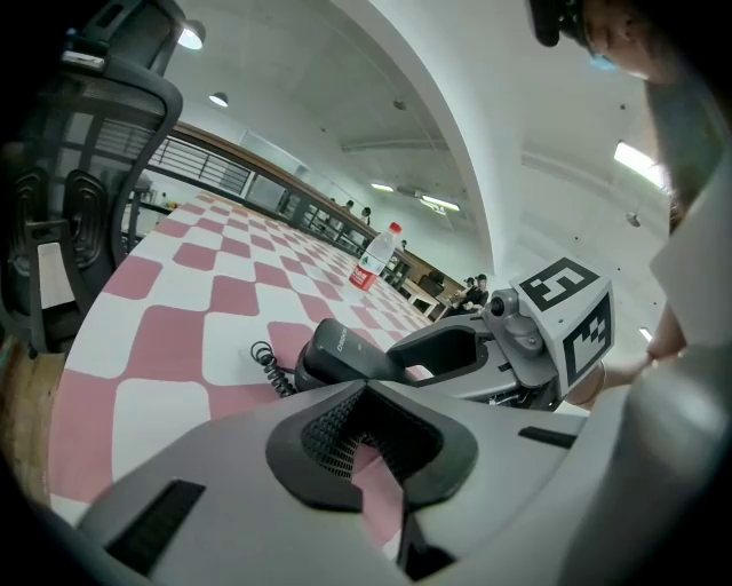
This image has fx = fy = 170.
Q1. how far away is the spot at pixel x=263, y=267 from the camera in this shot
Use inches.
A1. approx. 12.5 in

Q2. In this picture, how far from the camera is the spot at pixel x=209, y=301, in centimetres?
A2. approx. 16.6 cm

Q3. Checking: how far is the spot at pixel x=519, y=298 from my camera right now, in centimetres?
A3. approx. 11.8 cm

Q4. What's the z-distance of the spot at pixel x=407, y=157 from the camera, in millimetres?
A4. approx. 3405 mm

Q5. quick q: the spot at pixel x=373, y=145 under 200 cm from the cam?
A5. no

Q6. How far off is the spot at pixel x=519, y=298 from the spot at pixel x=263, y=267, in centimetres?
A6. approx. 39.4 cm

